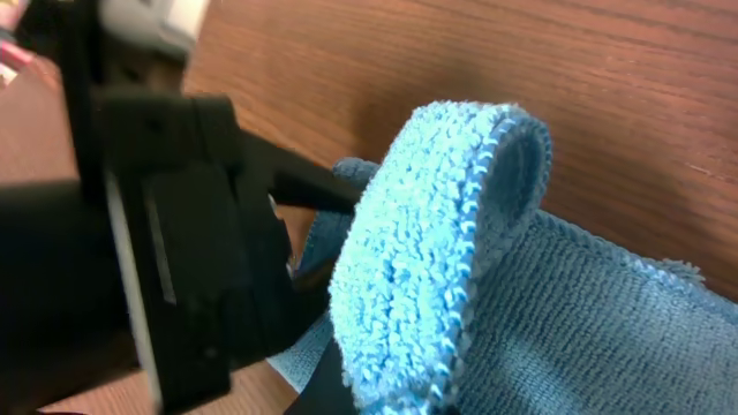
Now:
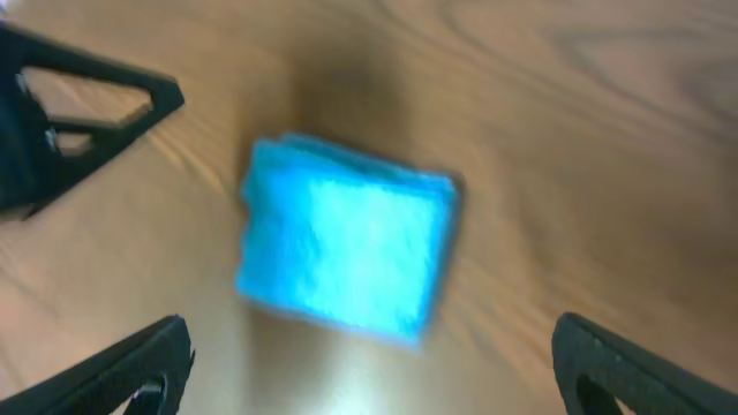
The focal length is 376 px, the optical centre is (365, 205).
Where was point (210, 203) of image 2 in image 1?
hidden
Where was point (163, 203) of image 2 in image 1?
hidden
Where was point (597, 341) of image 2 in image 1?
on the gripper
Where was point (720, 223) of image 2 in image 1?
out of view
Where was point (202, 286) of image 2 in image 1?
hidden
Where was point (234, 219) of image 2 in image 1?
hidden
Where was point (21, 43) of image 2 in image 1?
moved
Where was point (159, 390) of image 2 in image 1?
on the gripper
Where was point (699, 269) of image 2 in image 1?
out of view
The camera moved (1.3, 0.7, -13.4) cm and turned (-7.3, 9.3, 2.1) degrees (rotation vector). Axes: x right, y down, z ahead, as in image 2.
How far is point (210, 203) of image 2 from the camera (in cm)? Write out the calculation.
In image 1: hidden, so can't triangulate
Depth by eye ≈ 34.8 cm
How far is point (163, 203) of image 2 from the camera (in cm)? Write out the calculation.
In image 1: hidden, so can't triangulate
Depth by eye ≈ 36.2 cm
